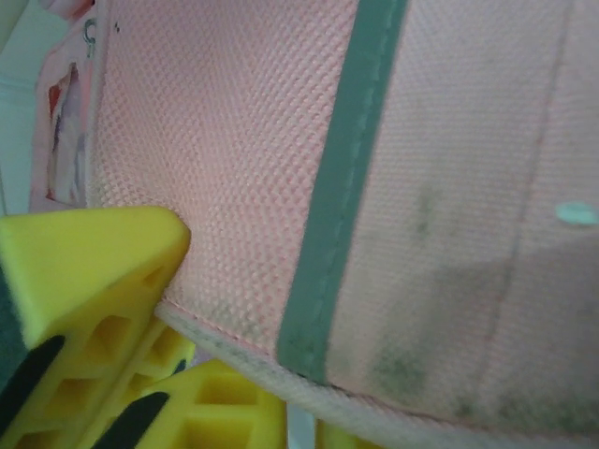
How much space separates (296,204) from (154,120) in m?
0.05

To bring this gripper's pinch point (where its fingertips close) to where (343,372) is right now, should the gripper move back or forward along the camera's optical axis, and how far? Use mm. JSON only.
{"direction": "back", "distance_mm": 28}

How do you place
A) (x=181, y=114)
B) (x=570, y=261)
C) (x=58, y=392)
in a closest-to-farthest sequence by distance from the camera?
(x=570, y=261), (x=58, y=392), (x=181, y=114)

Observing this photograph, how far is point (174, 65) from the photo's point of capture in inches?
3.81

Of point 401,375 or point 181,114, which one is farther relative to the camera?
point 181,114

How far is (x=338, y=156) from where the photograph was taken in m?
0.07

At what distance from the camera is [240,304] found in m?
0.08

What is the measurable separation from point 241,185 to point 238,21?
0.04 meters

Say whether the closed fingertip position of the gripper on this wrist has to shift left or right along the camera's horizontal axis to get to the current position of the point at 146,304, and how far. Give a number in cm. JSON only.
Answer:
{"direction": "left", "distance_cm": 3.6}

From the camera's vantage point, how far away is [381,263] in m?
0.07

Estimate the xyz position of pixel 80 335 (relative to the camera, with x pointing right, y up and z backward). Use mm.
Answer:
(-42, -22, -70)

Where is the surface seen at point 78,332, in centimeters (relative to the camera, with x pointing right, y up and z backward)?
(-4.2, -2.1, -6.9)

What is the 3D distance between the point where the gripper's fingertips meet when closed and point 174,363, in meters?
0.04

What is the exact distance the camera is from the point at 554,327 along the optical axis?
0.05 metres

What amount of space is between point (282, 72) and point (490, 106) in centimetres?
4.3

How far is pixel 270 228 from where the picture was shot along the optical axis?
0.252 feet

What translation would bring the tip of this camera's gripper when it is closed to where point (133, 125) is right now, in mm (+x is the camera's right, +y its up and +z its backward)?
(-48, 62, -11)

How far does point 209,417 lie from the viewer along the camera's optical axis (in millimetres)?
59

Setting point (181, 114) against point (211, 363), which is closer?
point (211, 363)

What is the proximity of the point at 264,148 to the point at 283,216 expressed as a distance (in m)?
0.02

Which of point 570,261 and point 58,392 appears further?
point 58,392

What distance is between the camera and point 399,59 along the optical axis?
0.219ft

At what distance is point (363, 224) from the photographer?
0.07 metres

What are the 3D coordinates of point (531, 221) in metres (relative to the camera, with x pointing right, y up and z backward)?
(0.035, 0.000, -0.055)

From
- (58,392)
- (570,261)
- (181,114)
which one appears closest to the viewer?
(570,261)

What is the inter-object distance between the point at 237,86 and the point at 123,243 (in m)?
0.04

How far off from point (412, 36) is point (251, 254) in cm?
5.3
